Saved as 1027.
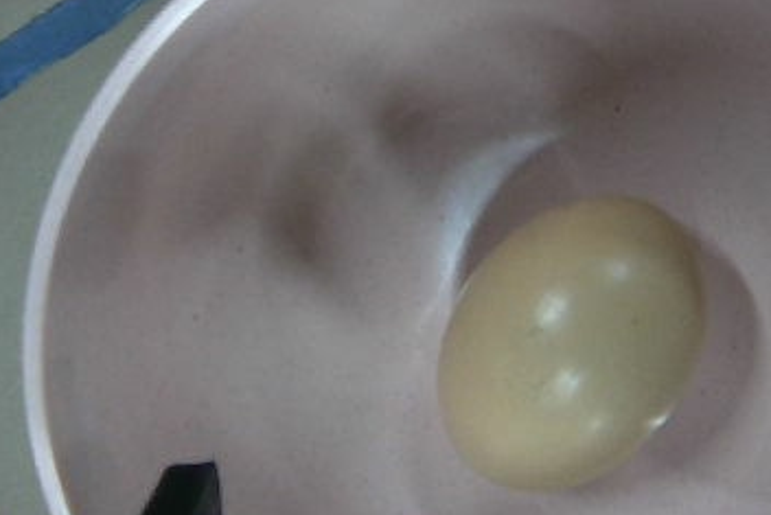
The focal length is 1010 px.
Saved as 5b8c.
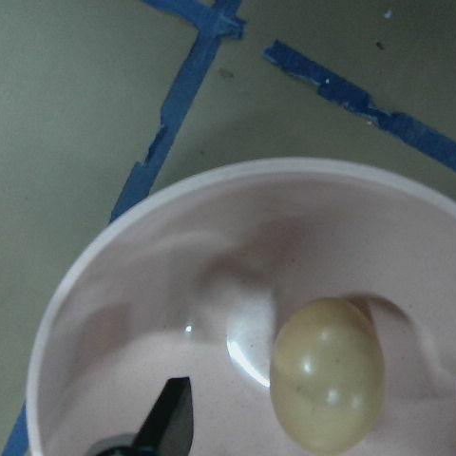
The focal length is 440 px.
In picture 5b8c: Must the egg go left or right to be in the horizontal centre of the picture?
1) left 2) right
1
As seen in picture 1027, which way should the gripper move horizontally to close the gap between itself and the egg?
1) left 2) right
2
